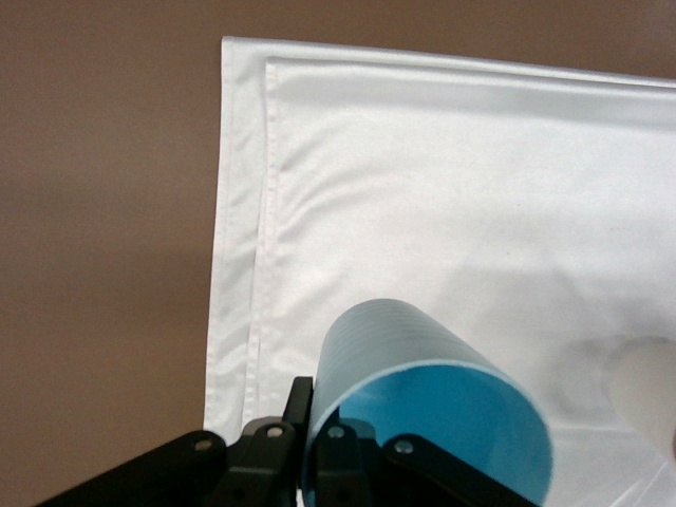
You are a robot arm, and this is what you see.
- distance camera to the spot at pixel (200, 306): 410 mm
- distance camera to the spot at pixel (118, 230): 399 mm
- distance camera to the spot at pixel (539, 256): 398 mm
